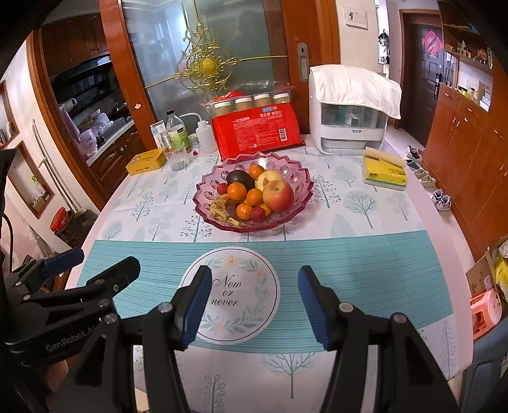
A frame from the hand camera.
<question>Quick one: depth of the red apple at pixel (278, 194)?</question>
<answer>About 40cm.</answer>
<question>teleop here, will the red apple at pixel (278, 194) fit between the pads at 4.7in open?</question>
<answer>Yes.</answer>
